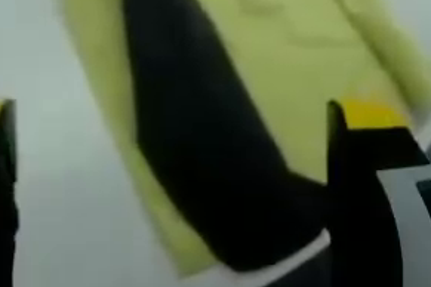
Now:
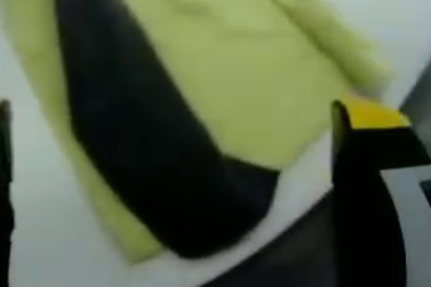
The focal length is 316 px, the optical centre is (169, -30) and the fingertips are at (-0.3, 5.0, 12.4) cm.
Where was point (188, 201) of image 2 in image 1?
[249, 217]
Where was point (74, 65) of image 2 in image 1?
[141, 63]
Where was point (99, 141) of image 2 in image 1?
[160, 145]
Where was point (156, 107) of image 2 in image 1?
[228, 118]
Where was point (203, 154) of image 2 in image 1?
[268, 167]
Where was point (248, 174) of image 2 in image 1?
[309, 190]
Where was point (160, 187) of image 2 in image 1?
[223, 200]
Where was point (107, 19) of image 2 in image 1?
[176, 15]
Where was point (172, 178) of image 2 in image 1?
[236, 192]
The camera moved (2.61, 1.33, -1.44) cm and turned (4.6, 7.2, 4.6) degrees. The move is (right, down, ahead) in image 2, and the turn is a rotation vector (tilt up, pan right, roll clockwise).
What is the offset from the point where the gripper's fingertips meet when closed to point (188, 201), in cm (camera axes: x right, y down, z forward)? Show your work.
Match in image 1: (249, 217)
Lens distortion: too large to triangulate
Depth by eye ≈ 13.1 cm
Right of the camera ≈ 1.0 cm
Down from the camera ≈ 12.0 cm
Offset = (right, down, depth) - fingertips = (1.0, 12.0, 13.1) - (-0.3, 5.0, 12.4) = (1.3, 7.0, 0.7) cm
Between the fingers? no
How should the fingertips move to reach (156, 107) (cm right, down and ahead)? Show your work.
Match in image 1: (228, 118)
Lens distortion: too large to triangulate
Depth by eye ≈ 16.4 cm
Right of the camera ≈ -0.7 cm
Down from the camera ≈ 7.6 cm
Offset = (right, down, depth) - fingertips = (-0.7, 7.6, 16.4) - (-0.3, 5.0, 12.4) = (-0.4, 2.6, 4.0) cm
Between the fingers? no
